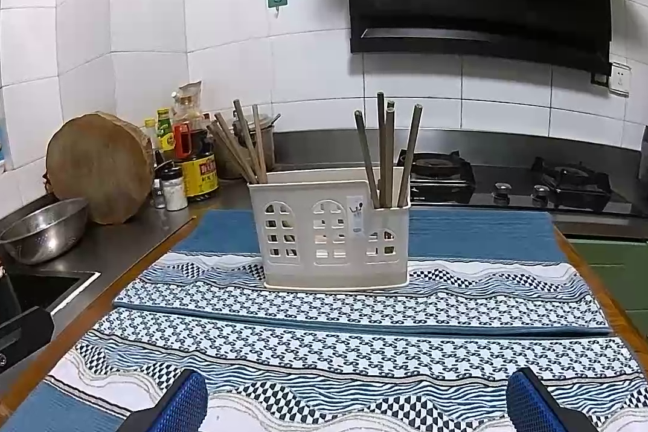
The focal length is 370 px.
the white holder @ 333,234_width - 7.5in
